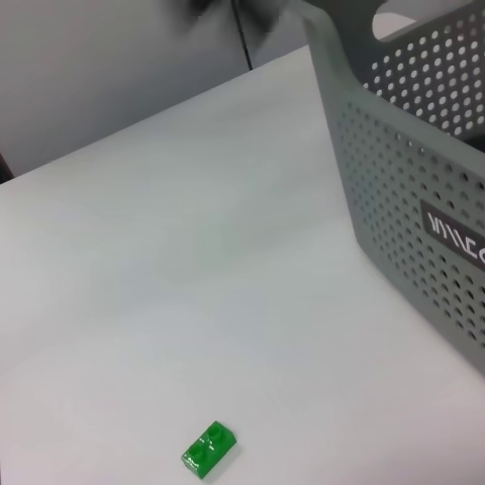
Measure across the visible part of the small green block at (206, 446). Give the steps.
True size: about 1.7 cm
Edges: (198, 439), (219, 459)
Apparent size = sqrt((219 - 198)^2 + (459 - 439)^2) = 29 px
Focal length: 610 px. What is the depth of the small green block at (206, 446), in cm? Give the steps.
Depth = focal length * true size / apparent size = 610 * 1.7 / 29 = 35.8 cm
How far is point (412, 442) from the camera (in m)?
0.34
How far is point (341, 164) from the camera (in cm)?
41.2
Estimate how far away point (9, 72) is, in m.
0.82
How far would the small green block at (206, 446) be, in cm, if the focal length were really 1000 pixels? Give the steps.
Depth = focal length * true size / apparent size = 1000 * 1.7 / 29 = 58.6 cm
